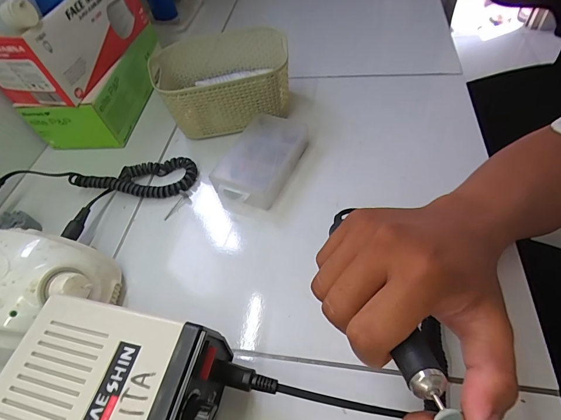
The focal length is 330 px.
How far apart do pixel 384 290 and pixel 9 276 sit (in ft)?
0.948

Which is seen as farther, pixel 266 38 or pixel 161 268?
pixel 266 38

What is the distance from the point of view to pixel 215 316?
31.1cm

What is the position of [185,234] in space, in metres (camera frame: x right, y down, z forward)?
(-0.104, 0.027, 0.362)

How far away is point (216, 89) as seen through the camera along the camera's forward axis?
0.384 metres

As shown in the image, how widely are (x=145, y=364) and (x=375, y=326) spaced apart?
0.468 feet

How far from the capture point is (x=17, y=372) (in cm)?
21.1

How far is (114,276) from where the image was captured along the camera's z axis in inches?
12.56

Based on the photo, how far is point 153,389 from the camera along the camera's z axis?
7.70 inches

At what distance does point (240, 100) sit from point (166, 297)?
23.9 cm

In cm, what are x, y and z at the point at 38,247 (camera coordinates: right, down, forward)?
(-20.9, 3.2, 28.5)

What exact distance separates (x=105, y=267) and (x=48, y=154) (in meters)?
0.268

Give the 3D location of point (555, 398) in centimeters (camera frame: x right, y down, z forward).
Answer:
(19.9, 13.6, 24.0)

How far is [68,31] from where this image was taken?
14.49 inches

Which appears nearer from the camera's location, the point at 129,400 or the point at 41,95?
the point at 129,400

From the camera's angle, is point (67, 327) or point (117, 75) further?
point (117, 75)

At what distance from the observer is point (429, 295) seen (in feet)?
0.516

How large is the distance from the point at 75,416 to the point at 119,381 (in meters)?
0.028

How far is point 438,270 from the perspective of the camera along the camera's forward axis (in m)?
0.161

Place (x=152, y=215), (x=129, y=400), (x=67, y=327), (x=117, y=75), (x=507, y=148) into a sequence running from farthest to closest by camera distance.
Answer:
(x=117, y=75), (x=152, y=215), (x=507, y=148), (x=67, y=327), (x=129, y=400)

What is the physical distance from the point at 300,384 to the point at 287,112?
318mm

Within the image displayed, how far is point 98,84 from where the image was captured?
41.3 centimetres

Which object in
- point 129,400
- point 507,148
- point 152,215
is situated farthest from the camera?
point 152,215
